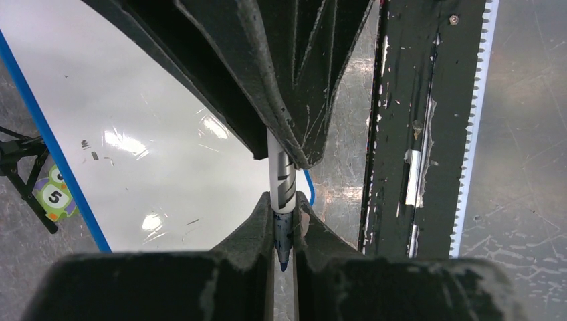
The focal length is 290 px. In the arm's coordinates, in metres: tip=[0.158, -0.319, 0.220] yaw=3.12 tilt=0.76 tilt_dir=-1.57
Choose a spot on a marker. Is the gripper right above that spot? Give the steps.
Marker: pixel (281, 188)
Where the gripper would land: (288, 155)
Offset right in the picture: about 0.001 m
Offset up in the picture: about 0.014 m (as if seen from straight overhead; perspective puts the point's pixel below the landing spot)
Picture right, in the arm's axes = (cos(yaw), sin(yaw)) = (cos(3.12), sin(3.12)) = (-1.000, 0.022)
Picture up, in the arm's axes = (-sin(yaw), cos(yaw)) = (-0.022, -1.000)
Move = offset right * picture right + offset up * picture up = 0.001 * (-1.000, 0.022) + 0.014 * (-0.022, -1.000) = (-0.001, -0.014) m
Target = tip + move = (0.158, -0.319) + (-0.001, -0.014) = (0.157, -0.333) m
Distance to move = sqrt((-0.001)^2 + (-0.014)^2) = 0.014 m
Lined up (within 0.02 m)? 0.014 < 0.02, so yes
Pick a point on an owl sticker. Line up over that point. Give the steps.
Owl sticker: pixel (53, 195)
Where the gripper would land: (288, 155)
Offset right in the picture: about -0.280 m
Offset up in the picture: about -0.045 m
Picture right, in the arm's axes = (cos(yaw), sin(yaw)) = (cos(3.12), sin(3.12)) = (-1.000, 0.022)
Picture up, in the arm's axes = (-sin(yaw), cos(yaw)) = (-0.022, -1.000)
Move = offset right * picture right + offset up * picture up = -0.280 * (-1.000, 0.022) + (-0.045) * (-0.022, -1.000) = (0.281, 0.039) m
Target = tip + move = (0.158, -0.319) + (0.281, 0.039) = (0.439, -0.280) m
Distance to move = sqrt(0.281^2 + 0.039^2) = 0.284 m
Lined up before the move (within 0.02 m)? 0.284 >= 0.02, so no
